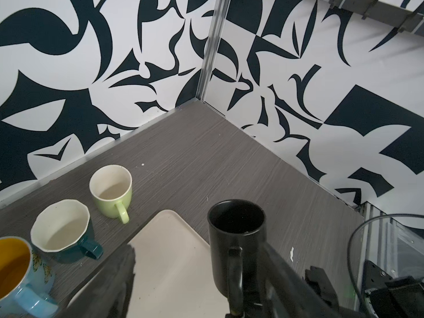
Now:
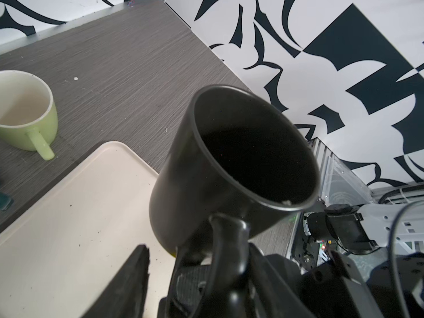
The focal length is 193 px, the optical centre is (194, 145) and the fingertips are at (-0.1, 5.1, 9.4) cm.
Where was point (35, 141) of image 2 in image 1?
[120, 210]
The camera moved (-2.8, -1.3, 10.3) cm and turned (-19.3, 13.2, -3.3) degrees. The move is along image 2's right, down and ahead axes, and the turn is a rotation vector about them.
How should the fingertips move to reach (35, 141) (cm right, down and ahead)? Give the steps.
In image 1: (120, 210)
Lens distortion: small
Without the rotation = (120, 210) rotated by (19.3, -13.2, 3.3) degrees = (66, 140)
Shift in x = 66 - 35 = 31 px
Pixels from centre = 66 - 194 = -128 px
Depth = (focal length * move right - pixels from centre * move ahead) / shift = (193 * (-2.8) - (-128) * 10.3) / 31 = (-540.4 - (-1318.4)) / 31 = 778 / 31 = 25.1 cm
Right of the camera = (x - centre x) * depth / focal length = (35 - 194) * 25.1 / 193 = -20.7 cm
Down from the camera = (y - centre y) * depth / focal length = (141 - 145) * 25.1 / 193 = -0.5 cm
From the fingertips = (right, down, depth) - fingertips = (-20.7, -0.5, 25.1) - (-0.1, 5.1, 9.4) = (-20.6, -5.6, 15.7) cm
Would closing now pinch that exact spot? no
